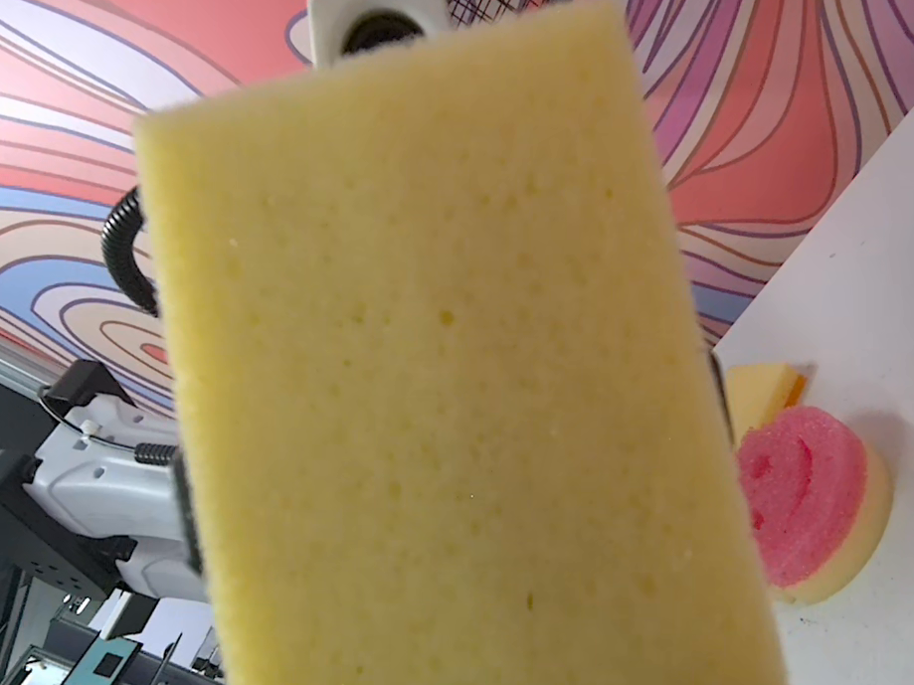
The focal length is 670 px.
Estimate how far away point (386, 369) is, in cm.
8.7
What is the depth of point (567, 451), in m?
0.086
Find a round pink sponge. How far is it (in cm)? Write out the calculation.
Location: (814, 479)
Opposite edges: (794, 408), (844, 585)
Size in pixels = sqrt((844 - 794)^2 + (585 - 408)^2) = 184 px
Physical size ≈ 9.7 cm
Distance from the camera = focal length * physical size / size in pixels = 670 * 9.7 / 184 = 35.3 cm
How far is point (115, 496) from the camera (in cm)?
34.2
